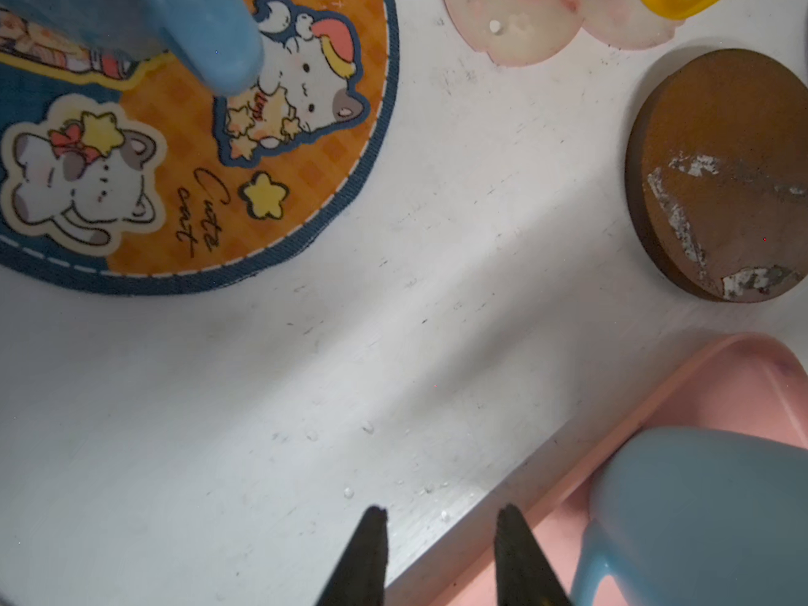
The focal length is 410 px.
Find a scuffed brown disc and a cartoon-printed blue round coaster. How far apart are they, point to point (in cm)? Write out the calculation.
Scuffed brown disc: at (730, 152), depth ≈ 18.7 cm
Cartoon-printed blue round coaster: at (120, 183), depth ≈ 14.5 cm
Difference in the image plane ≈ 24.5 cm
Depth difference = 18.7 − 14.5 = 4.2 cm
Straight-line distance = √(difference in the image plane² + depth difference²) = √(24.5² + 4.2²) = 24.9 cm
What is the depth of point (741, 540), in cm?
10.3
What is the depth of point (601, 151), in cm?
18.6
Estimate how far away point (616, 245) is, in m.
0.19
